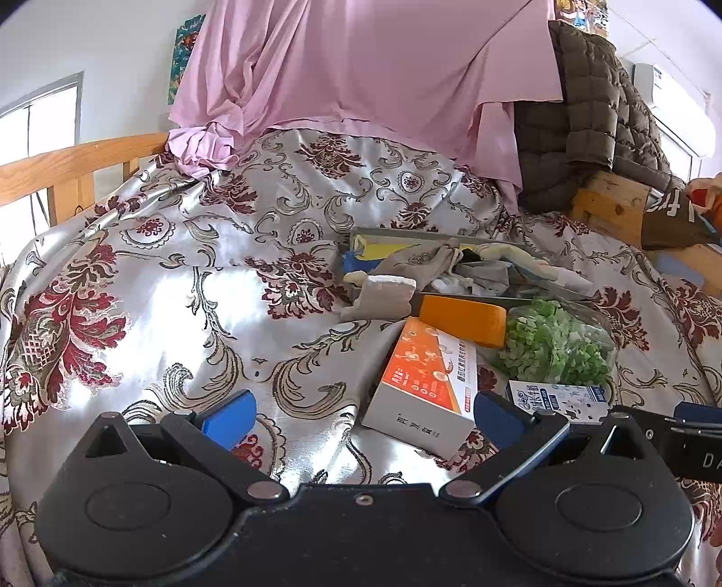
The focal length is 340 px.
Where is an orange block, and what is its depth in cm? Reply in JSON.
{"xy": [479, 323], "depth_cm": 32.9}
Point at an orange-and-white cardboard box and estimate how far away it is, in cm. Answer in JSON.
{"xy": [422, 402], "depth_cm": 22.8}
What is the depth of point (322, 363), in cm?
29.8
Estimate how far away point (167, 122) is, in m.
0.95
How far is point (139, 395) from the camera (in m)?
0.20
